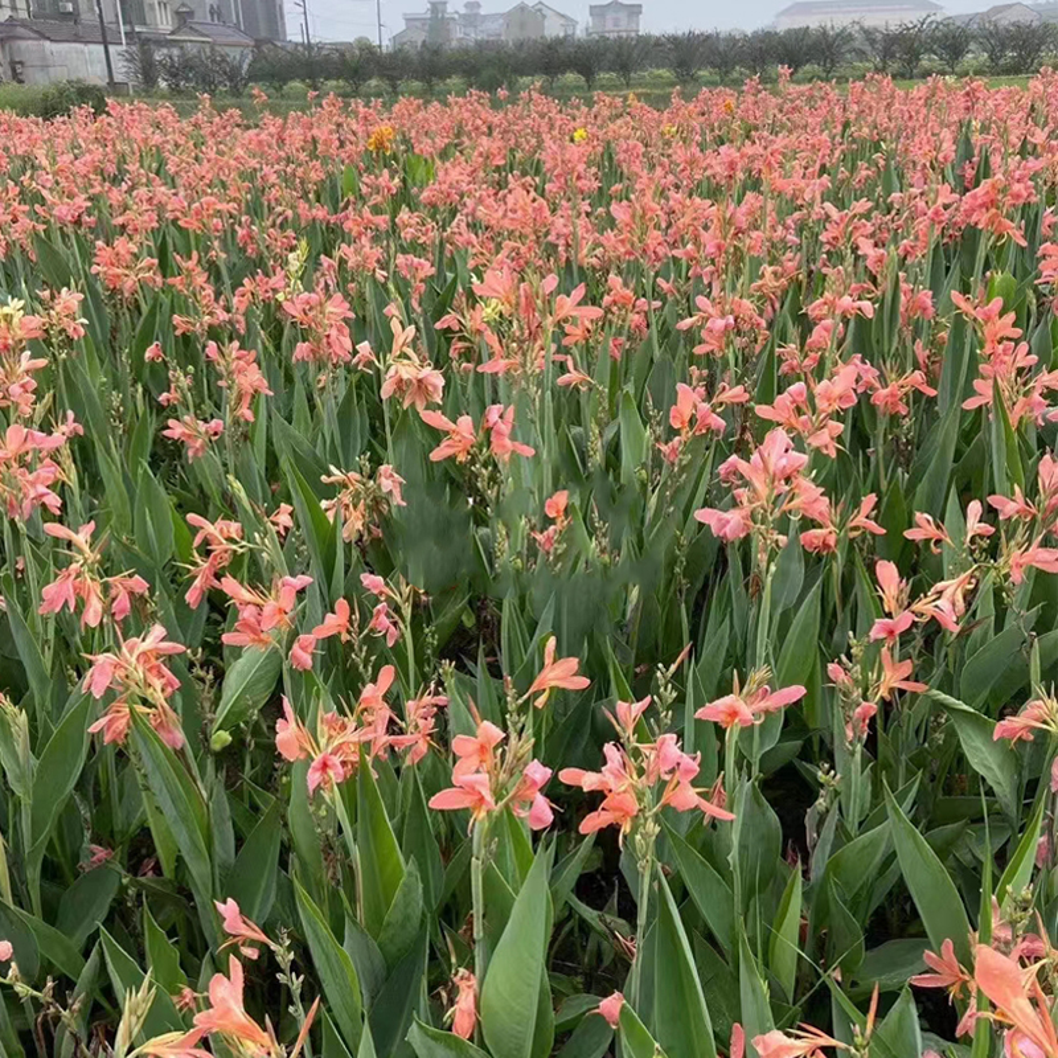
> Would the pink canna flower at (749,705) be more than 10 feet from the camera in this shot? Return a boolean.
False
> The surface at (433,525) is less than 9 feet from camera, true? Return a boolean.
False
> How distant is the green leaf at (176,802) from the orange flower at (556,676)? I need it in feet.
~2.1 feet
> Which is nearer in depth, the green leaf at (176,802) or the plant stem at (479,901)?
Should be the plant stem.
